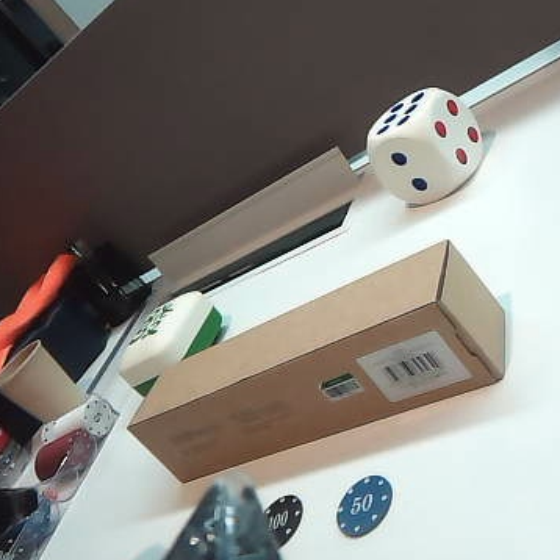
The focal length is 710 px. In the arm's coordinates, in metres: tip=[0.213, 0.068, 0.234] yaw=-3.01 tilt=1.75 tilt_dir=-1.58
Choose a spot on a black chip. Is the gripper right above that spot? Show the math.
Black chip: pixel (285, 518)
Spot straight below the gripper: below the picture
Offset right in the picture ~ -0.160 m
Offset up in the picture ~ 0.286 m
Picture right, in the arm's axes = (cos(yaw), sin(yaw)) = (cos(-3.01), sin(-3.01)) = (-0.991, -0.131)
Picture up, in the arm's axes = (-sin(yaw), cos(yaw)) = (0.131, -0.991)
Move = offset right * picture right + offset up * picture up = -0.160 * (-0.991, -0.131) + 0.286 * (0.131, -0.991) = (0.196, -0.262) m
New position = tip + move = (0.213, 0.068) + (0.196, -0.262) = (0.409, -0.194) m
Distance to move = sqrt(0.196**2 + (-0.262)**2) = 0.327 m
Lined up (within 0.02 m)? 0.327 >= 0.02, so no
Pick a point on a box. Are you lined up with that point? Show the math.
Box: pixel (321, 360)
Spot straight below the gripper: below the picture
Offset right in the picture ~ -0.086 m
Offset up in the picture ~ 0.322 m
Picture right, in the arm's axes = (cos(yaw), sin(yaw)) = (cos(-3.01), sin(-3.01)) = (-0.991, -0.131)
Picture up, in the arm's axes = (-sin(yaw), cos(yaw)) = (0.131, -0.991)
Move = offset right * picture right + offset up * picture up = -0.086 * (-0.991, -0.131) + 0.322 * (0.131, -0.991) = (0.127, -0.308) m
New position = tip + move = (0.213, 0.068) + (0.127, -0.308) = (0.340, -0.240) m
Distance to move = sqrt(0.127**2 + (-0.308)**2) = 0.333 m
Lined up (within 0.02 m)? 0.333 >= 0.02, so no
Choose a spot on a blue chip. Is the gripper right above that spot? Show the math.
Blue chip: pixel (365, 506)
Spot straight below the gripper: below the picture
Offset right in the picture ~ -0.101 m
Offset up in the picture ~ 0.257 m
Picture right, in the arm's axes = (cos(yaw), sin(yaw)) = (cos(-3.01), sin(-3.01)) = (-0.991, -0.131)
Picture up, in the arm's axes = (-sin(yaw), cos(yaw)) = (0.131, -0.991)
Move = offset right * picture right + offset up * picture up = -0.101 * (-0.991, -0.131) + 0.257 * (0.131, -0.991) = (0.134, -0.241) m
New position = tip + move = (0.213, 0.068) + (0.134, -0.241) = (0.347, -0.173) m
Distance to move = sqrt(0.134**2 + (-0.241)**2) = 0.276 m
Lined up (within 0.02 m)? 0.276 >= 0.02, so no
